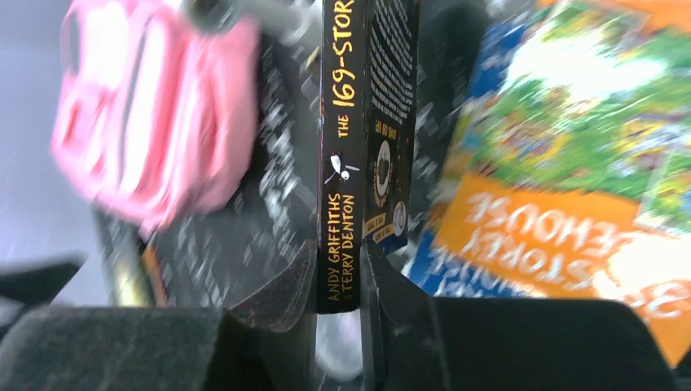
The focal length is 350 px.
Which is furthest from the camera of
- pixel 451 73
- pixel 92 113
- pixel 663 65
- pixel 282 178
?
pixel 92 113

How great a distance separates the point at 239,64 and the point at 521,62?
278mm

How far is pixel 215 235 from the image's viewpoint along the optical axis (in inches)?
17.99

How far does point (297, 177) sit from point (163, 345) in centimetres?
33.5

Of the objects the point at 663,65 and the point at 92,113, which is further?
the point at 92,113

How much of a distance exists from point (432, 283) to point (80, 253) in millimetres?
817

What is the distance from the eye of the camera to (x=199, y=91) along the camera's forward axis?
34.9 cm

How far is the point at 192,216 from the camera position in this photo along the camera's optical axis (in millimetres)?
486

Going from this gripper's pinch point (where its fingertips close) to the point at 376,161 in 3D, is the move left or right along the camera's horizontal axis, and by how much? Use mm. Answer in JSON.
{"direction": "right", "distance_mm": 21}

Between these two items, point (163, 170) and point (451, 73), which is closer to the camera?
point (451, 73)

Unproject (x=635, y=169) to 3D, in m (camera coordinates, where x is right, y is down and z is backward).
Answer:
(0.141, -0.015, -0.170)

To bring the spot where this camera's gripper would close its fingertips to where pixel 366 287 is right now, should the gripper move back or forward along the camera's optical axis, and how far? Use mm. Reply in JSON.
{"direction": "back", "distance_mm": 52}

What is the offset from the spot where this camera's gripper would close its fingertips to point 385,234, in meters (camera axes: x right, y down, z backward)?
(0.027, 0.000, -0.026)

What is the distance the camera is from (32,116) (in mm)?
748

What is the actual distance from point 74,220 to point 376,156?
0.865 meters

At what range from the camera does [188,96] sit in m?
0.350

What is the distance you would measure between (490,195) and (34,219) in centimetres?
88.8

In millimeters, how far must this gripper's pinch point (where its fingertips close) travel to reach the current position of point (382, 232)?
33

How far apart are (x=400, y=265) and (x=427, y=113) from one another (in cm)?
12.3

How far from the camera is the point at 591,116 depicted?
17.9 centimetres

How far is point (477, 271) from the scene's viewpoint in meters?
0.227

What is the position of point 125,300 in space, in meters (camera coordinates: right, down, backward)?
(-0.391, 0.179, -0.619)

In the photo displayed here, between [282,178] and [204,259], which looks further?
[204,259]

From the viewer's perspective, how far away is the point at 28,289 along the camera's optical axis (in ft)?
1.159

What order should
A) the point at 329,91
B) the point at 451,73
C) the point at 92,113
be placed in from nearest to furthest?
the point at 329,91
the point at 451,73
the point at 92,113

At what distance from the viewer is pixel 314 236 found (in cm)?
35.5

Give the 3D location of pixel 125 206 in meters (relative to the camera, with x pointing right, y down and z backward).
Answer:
(-0.259, 0.009, -0.412)
